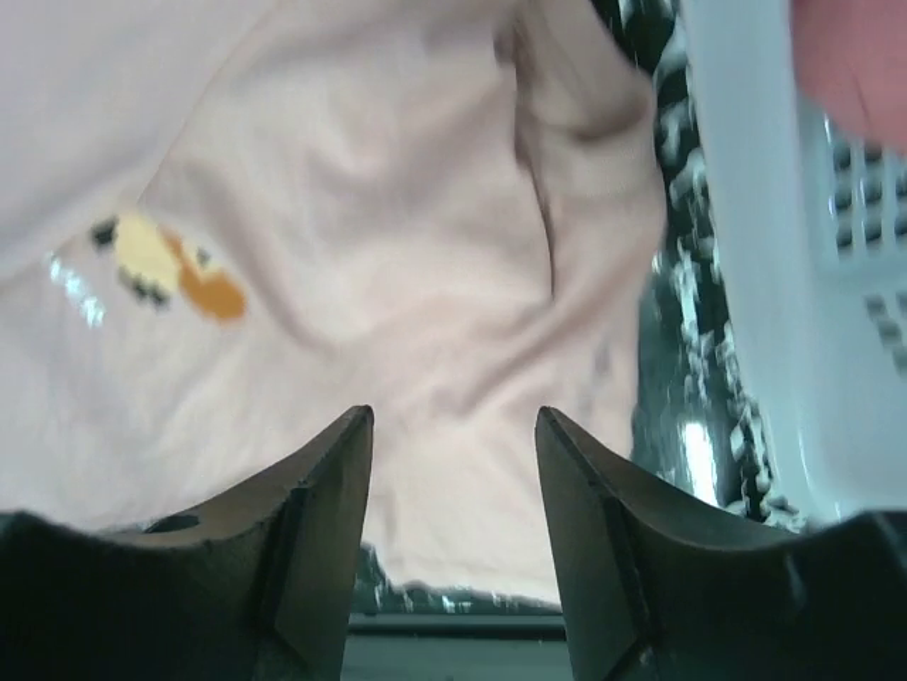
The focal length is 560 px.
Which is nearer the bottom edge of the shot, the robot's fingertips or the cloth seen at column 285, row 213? The robot's fingertips.
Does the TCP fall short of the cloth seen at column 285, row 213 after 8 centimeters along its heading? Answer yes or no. Yes.
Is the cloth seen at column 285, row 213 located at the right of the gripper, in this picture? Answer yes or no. No.
